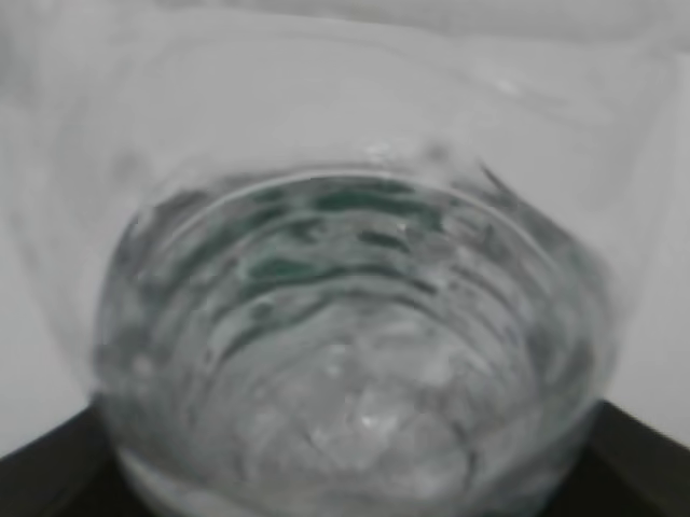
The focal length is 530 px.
Say the depth of the spot at (638, 291). No need to be exact.

179 millimeters

Which is farther away in this picture, the spot at (653, 242) or the spot at (597, 15)?

The spot at (597, 15)

I want to know how far the spot at (29, 354) is from the camera. No need to be exact.

171 millimeters

Depth to the spot at (83, 396), please. No need to be exact.

159 millimeters

